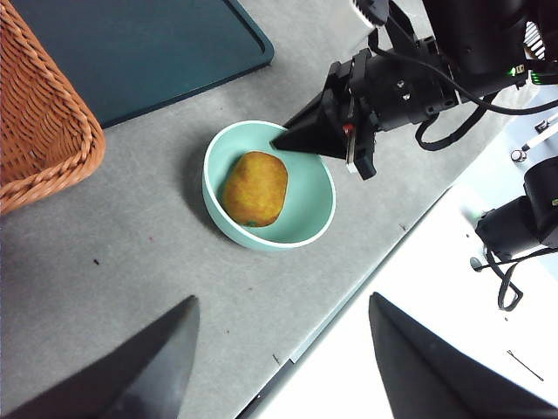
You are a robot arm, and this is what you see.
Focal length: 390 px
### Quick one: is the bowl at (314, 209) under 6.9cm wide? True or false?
false

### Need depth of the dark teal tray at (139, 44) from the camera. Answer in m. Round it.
0.39m

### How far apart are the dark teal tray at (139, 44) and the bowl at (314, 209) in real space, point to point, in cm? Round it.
24cm

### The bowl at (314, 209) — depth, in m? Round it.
0.36m

